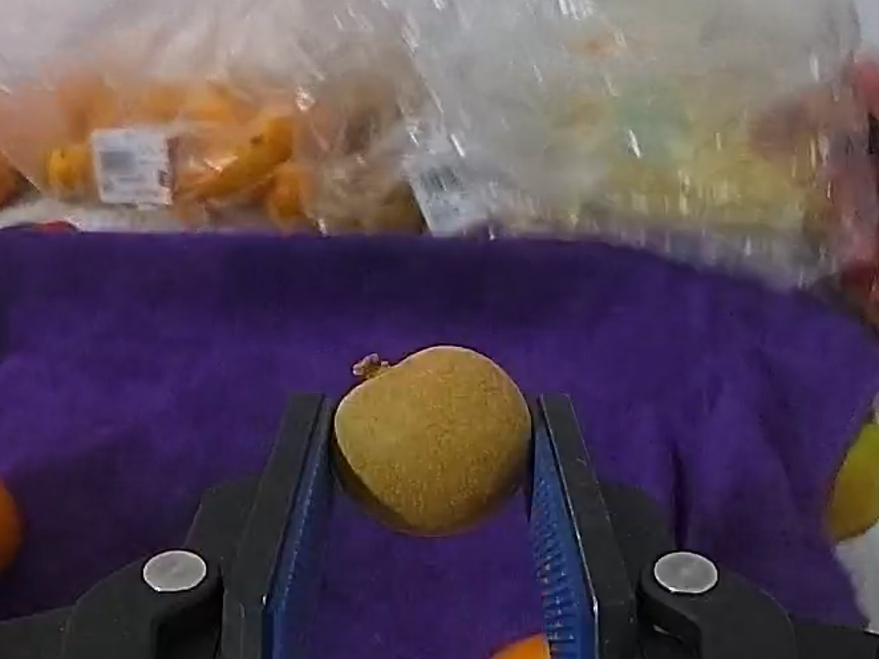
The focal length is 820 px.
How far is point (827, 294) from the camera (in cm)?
26.9
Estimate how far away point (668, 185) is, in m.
0.276
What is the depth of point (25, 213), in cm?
40.6
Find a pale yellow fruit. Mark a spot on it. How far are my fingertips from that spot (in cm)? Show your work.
Where the fingertips would meet: pixel (437, 434), depth ≈ 12.9 cm
Pale yellow fruit: pixel (432, 435), depth ≈ 10.6 cm
Ahead = object depth - fingertip depth = 10.6 - 12.9 = -2.3 cm
Right of the fingertips ≈ -0.1 cm
Down from the fingertips ≈ -0.6 cm
Straight-line distance = √(ahead² + right² + down²) = √((-2.3)² + (-0.1)² + (-0.6)²) = 2.4 cm
